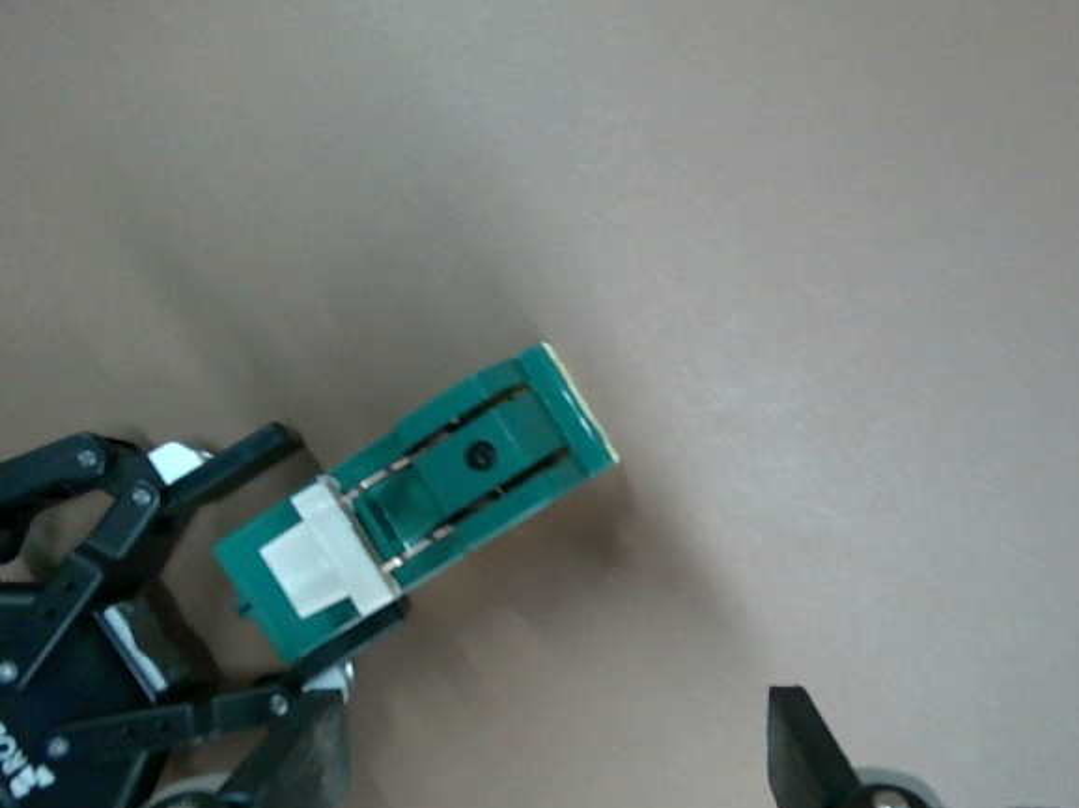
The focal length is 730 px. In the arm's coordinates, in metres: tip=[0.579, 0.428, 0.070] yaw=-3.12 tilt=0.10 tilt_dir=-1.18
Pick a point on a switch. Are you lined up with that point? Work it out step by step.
Switch: at (422, 502)
Where the gripper would land: (577, 622)
Error right in the image: about -0.041 m
Error up in the image: about 0.044 m
Image right, in the arm's axes = (cos(yaw), sin(yaw)) = (cos(-3.12), sin(-3.12)) = (-1.000, -0.022)
Image up, in the arm's axes = (-sin(yaw), cos(yaw)) = (0.022, -1.000)
Move = error right * image right + error up * image up = -0.041 * (-1.000, -0.022) + 0.044 * (0.022, -1.000) = (0.042, -0.043) m
Goal = tip + move = (0.579, 0.428) + (0.042, -0.043) = (0.621, 0.385) m
Distance to move = sqrt(0.042^2 + (-0.043)^2) = 0.060 m
Lined up (within 0.02 m)? 0.060 >= 0.02, so no
